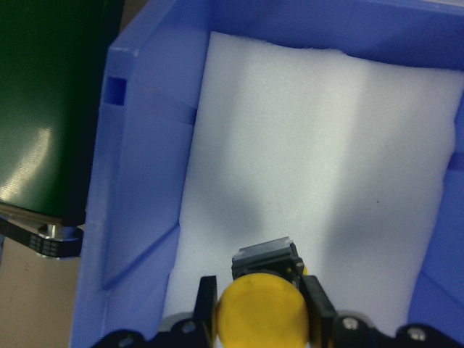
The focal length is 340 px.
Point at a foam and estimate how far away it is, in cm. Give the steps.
Position in the image: (322, 148)
Endpoints: (188, 172), (436, 214)
Size in the image = sqrt((436 - 188)^2 + (214 - 172)^2) = 252 px
Actual size ≈ 16.0 cm
Distance from the camera = focal length * actual size / size in the image = 340 * 16.0 / 252 = 21.6 cm
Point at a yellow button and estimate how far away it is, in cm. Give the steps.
Position in the image: (262, 308)
Endpoints: (217, 310), (307, 310)
Size in the image = 307 - 217 = 90 px
Actual size ≈ 3.7 cm
Distance from the camera = focal length * actual size / size in the image = 340 * 3.7 / 90 = 14.0 cm
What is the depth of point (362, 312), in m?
0.222
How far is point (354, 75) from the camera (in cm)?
21.5
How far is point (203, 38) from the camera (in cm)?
20.7
